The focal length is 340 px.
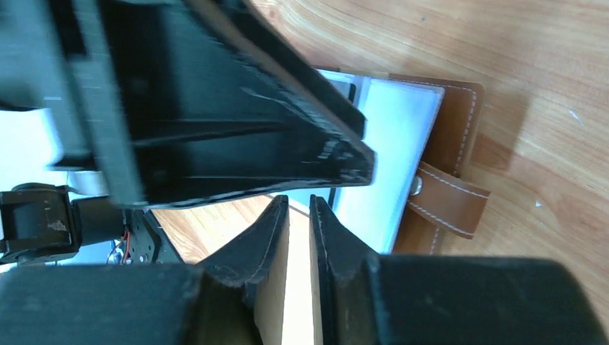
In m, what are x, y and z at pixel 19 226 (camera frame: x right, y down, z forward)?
(-0.304, 0.057, 0.355)

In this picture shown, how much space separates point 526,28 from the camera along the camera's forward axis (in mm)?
148

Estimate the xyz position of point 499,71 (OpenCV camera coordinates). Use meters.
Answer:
(0.090, -0.047, 0.157)

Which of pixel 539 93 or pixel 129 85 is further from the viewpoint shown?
pixel 539 93

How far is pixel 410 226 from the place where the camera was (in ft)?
0.554

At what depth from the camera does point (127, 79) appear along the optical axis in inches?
3.63

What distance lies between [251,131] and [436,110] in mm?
78

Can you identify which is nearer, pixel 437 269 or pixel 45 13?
pixel 437 269

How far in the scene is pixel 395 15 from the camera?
189mm

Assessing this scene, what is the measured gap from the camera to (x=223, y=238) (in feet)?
1.071

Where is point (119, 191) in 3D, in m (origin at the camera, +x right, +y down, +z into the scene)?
(-0.058, 0.006, 0.104)

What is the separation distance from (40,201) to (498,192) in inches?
17.59

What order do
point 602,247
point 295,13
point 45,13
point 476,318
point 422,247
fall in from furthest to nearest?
point 295,13, point 422,247, point 602,247, point 45,13, point 476,318

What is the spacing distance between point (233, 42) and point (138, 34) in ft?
0.088

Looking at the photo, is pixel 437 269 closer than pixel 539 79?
Yes

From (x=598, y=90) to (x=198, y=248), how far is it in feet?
1.114

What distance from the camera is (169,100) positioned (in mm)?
106

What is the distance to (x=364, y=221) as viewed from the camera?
7.12 inches

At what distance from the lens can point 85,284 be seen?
0.033 meters

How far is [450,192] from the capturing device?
139mm

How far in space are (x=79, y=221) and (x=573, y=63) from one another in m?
0.487

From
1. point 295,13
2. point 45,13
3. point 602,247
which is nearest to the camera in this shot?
point 45,13

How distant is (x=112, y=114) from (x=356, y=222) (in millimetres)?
133
